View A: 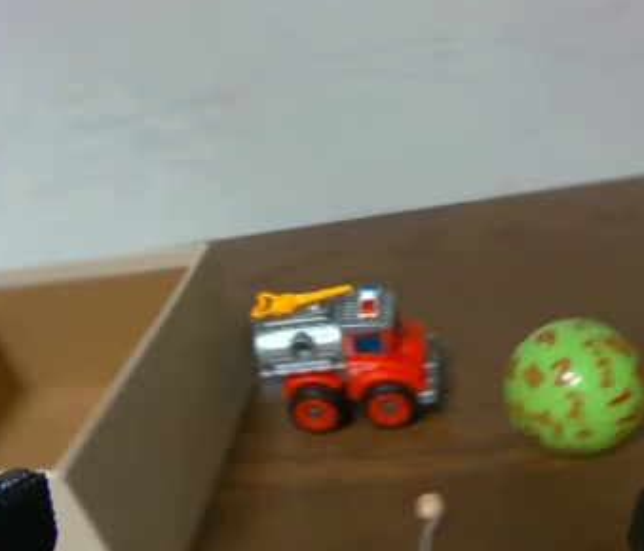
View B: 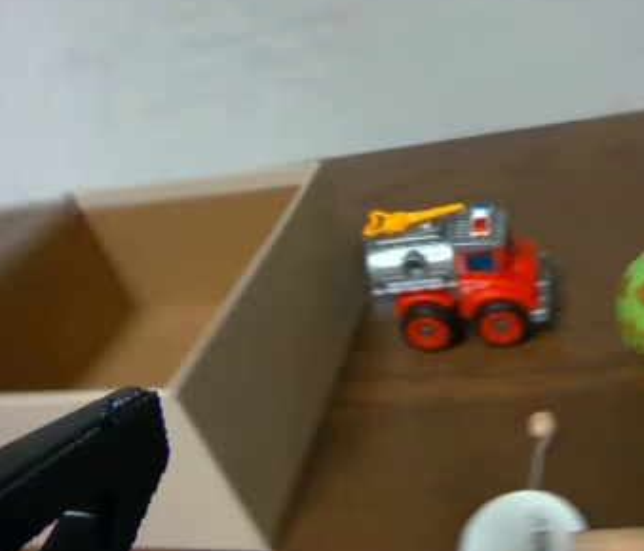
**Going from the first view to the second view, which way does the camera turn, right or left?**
left

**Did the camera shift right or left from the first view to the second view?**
left

